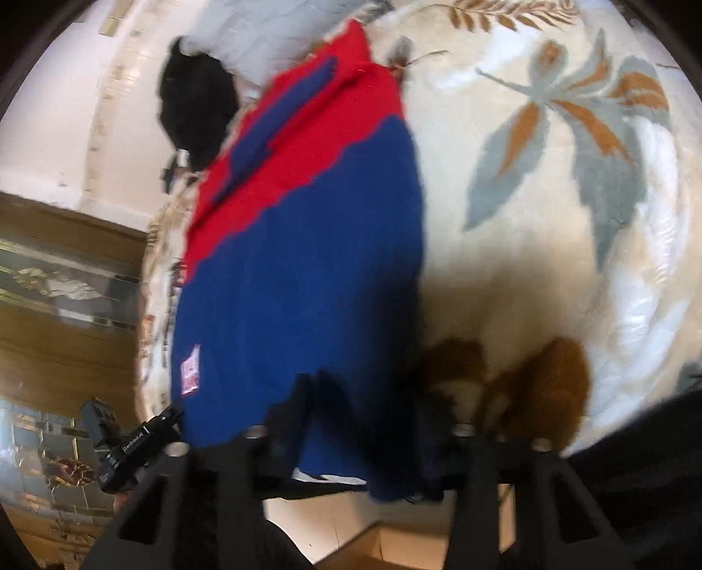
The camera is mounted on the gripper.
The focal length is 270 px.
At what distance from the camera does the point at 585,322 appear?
67 millimeters.
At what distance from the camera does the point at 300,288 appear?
159 millimeters.
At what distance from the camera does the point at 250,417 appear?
177 millimeters.
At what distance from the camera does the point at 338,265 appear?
143 millimeters.
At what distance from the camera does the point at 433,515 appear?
455 millimeters.
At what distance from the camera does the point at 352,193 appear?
149 millimeters.
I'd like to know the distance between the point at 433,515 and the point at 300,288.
596 millimeters.
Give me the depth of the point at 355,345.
127 millimeters.
